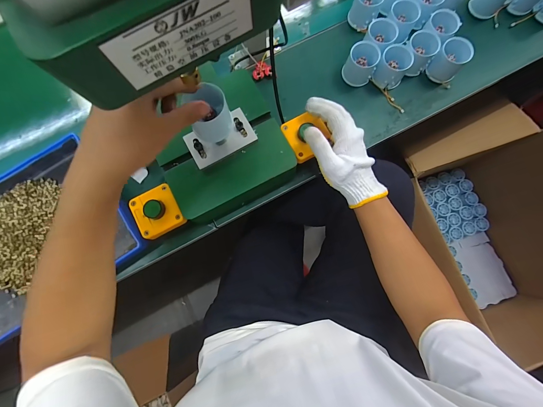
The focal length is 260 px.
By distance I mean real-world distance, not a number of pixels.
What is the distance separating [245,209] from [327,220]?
171 millimetres

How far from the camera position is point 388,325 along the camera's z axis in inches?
17.82

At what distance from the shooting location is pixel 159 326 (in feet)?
3.55

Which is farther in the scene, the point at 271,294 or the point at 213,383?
the point at 271,294

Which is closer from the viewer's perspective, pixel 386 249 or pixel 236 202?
pixel 386 249

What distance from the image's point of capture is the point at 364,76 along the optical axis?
0.48 meters

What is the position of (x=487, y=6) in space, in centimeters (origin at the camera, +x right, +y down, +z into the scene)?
(41.8, -38.2, 50.6)

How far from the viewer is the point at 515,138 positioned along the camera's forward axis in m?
0.93

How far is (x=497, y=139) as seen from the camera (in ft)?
3.31

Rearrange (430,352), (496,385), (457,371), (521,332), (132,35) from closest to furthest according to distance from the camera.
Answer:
(132,35) → (496,385) → (457,371) → (430,352) → (521,332)

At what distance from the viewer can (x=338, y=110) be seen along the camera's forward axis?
378 mm

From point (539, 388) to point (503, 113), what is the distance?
3.319 feet

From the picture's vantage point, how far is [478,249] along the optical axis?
3.725 feet

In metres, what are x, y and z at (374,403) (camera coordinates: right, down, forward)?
(0.110, 0.214, 0.278)

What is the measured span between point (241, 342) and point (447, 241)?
102.8 centimetres

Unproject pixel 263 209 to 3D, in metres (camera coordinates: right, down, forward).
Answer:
(-0.017, 0.013, 0.581)

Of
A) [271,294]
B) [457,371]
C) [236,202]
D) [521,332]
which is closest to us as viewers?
[457,371]

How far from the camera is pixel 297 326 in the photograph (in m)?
0.47

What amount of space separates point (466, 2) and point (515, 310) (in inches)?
48.26

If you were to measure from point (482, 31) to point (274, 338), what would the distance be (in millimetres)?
716

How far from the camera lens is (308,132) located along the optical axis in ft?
1.21

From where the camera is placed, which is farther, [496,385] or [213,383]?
[213,383]
